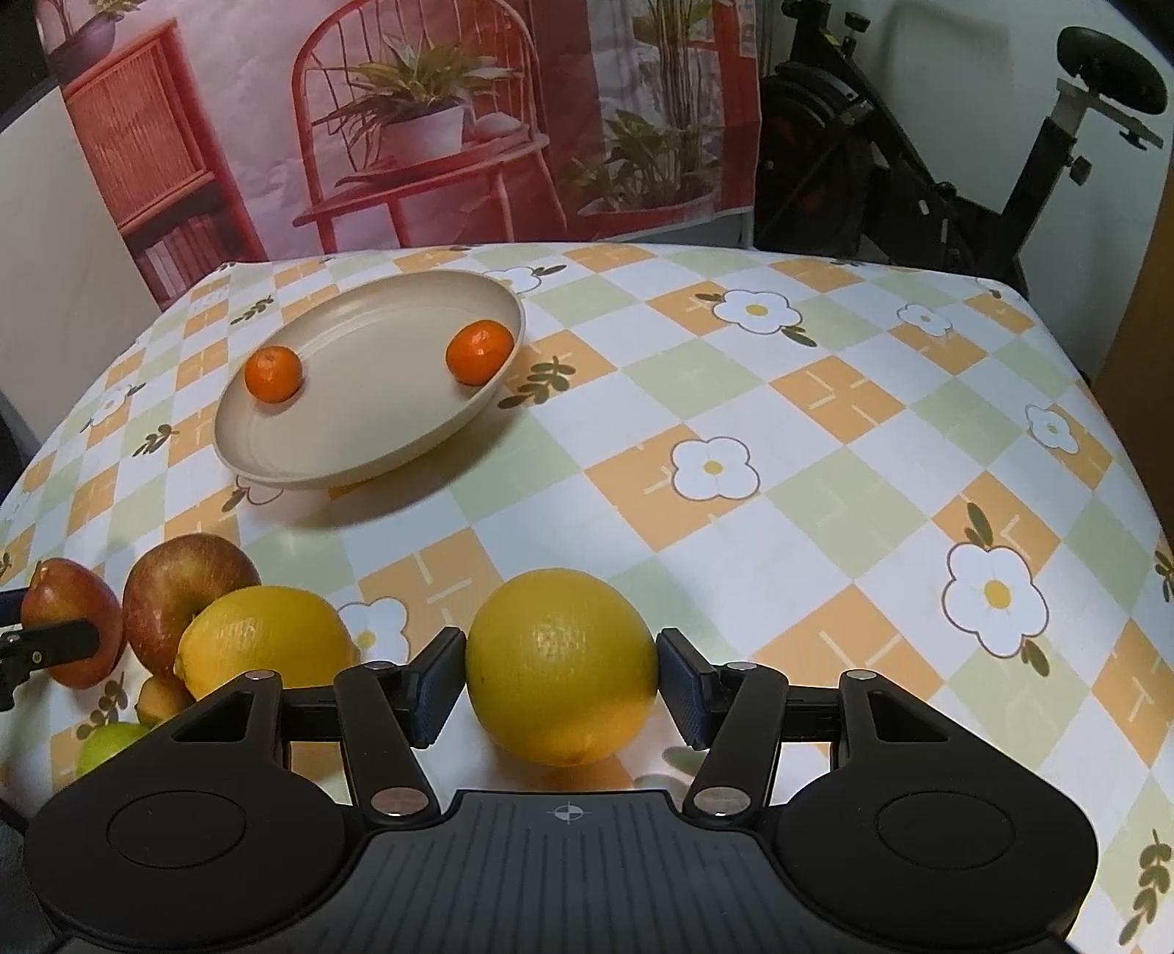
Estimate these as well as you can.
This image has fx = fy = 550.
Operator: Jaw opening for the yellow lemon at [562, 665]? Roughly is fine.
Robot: 5 cm
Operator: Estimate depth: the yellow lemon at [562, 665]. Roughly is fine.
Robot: 12 cm
